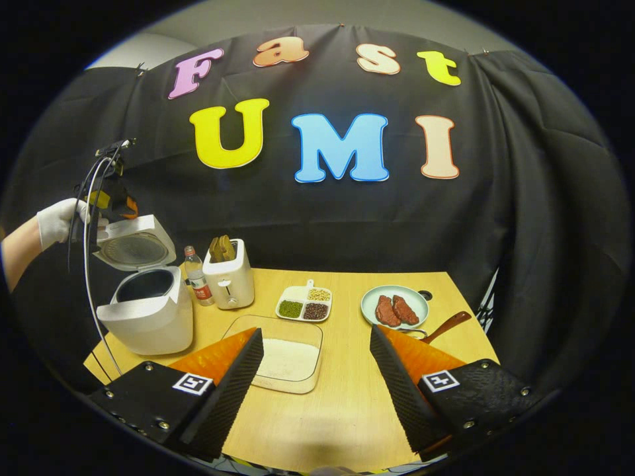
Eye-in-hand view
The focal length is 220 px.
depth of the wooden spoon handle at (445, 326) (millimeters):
314
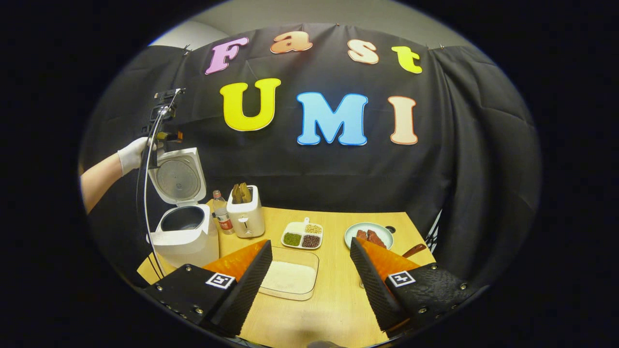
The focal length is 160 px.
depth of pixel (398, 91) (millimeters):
630
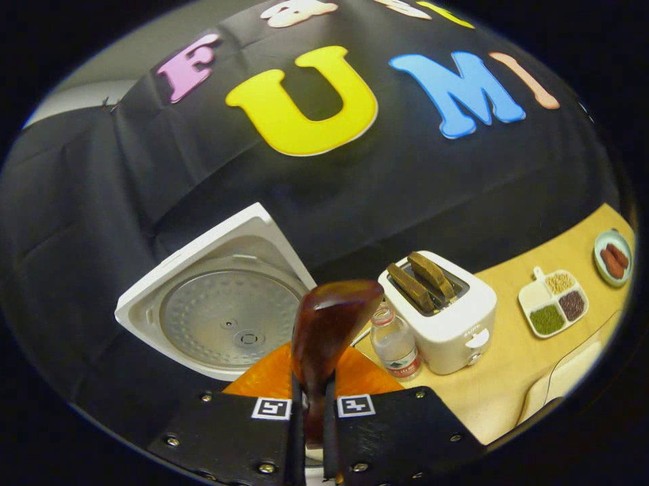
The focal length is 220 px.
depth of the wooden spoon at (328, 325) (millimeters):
69
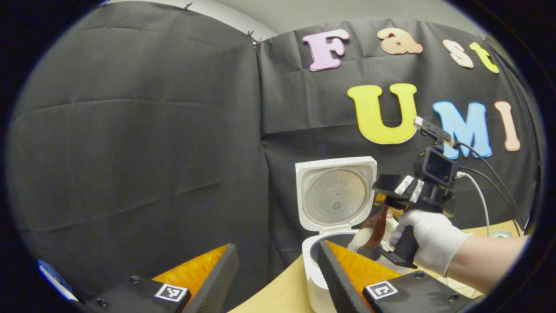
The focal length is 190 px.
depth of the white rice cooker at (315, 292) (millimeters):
276
